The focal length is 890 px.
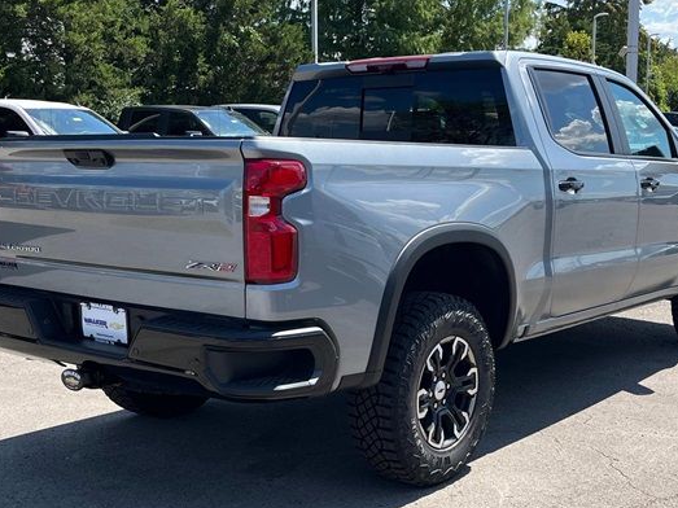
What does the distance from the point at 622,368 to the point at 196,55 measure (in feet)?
90.5

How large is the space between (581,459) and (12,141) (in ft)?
10.1

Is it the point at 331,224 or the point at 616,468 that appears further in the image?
the point at 616,468

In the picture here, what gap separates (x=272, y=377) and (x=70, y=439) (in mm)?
1850

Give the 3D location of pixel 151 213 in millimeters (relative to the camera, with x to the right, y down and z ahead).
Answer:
(-740, -161, 3514)

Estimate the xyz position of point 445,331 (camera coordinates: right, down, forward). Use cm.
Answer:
(47, 34, 393)

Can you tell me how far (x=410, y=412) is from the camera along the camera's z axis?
3.76 metres

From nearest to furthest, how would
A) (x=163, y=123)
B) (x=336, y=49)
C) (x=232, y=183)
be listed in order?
(x=232, y=183), (x=163, y=123), (x=336, y=49)

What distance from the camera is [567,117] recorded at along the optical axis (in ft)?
16.3

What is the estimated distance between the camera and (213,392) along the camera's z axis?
3330 millimetres

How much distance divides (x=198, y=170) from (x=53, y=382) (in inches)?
114

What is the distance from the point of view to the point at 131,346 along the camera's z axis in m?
3.53

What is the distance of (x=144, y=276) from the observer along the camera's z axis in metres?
3.58

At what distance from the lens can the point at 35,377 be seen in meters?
5.82

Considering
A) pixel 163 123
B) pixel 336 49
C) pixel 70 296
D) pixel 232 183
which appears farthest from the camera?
pixel 336 49

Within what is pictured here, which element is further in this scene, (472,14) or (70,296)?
(472,14)

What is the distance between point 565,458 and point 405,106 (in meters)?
2.08

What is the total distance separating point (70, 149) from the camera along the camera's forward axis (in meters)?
3.78

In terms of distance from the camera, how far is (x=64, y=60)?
26495 mm

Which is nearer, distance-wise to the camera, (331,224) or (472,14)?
(331,224)

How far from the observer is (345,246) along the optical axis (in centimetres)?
347

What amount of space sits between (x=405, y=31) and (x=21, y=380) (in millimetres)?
34744

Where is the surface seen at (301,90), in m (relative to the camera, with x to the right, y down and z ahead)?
(-0.23, -1.01, 5.44)
